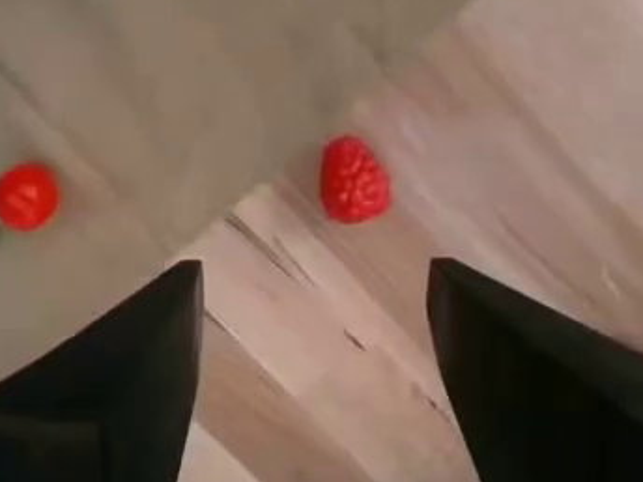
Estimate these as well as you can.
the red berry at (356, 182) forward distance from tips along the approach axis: 8 centimetres
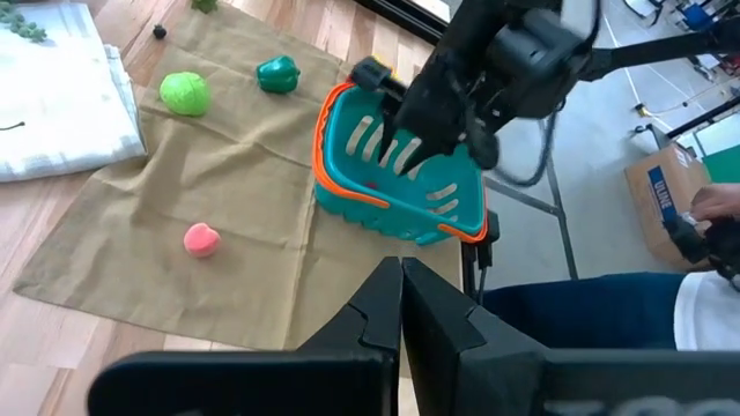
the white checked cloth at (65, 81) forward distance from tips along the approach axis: 29 centimetres
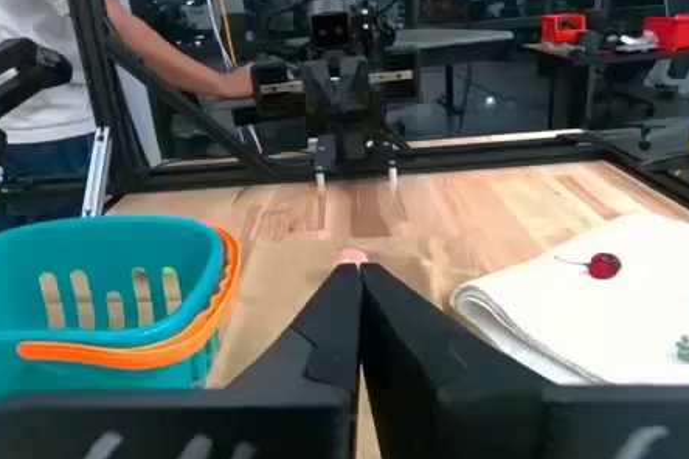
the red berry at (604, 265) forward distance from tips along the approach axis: 27 centimetres
